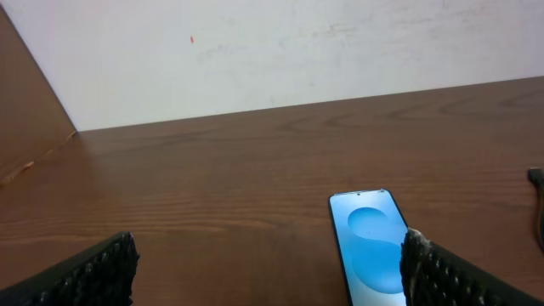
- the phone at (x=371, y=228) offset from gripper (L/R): 10.1 cm right
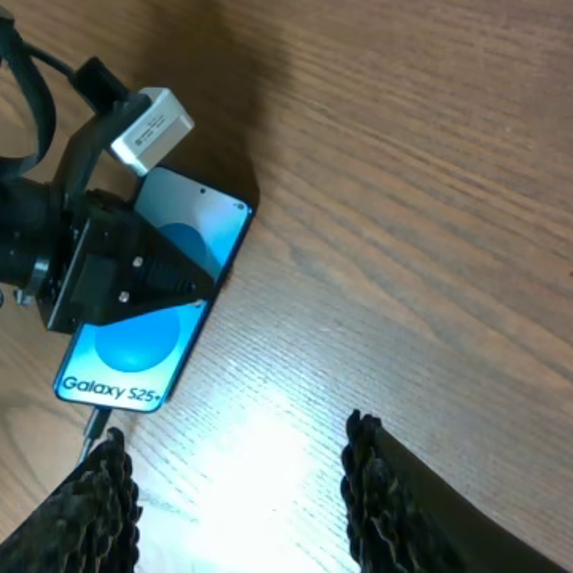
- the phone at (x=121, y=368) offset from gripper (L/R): 6.4 cm left
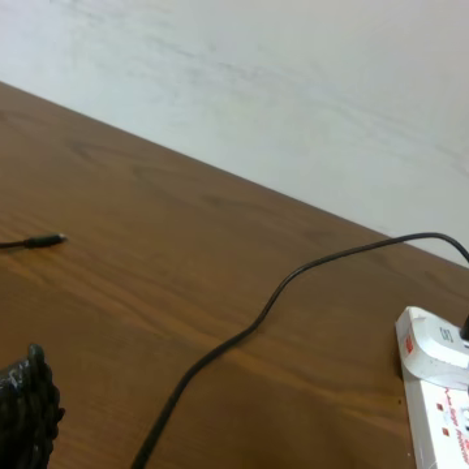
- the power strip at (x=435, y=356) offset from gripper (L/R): 13.8 cm right
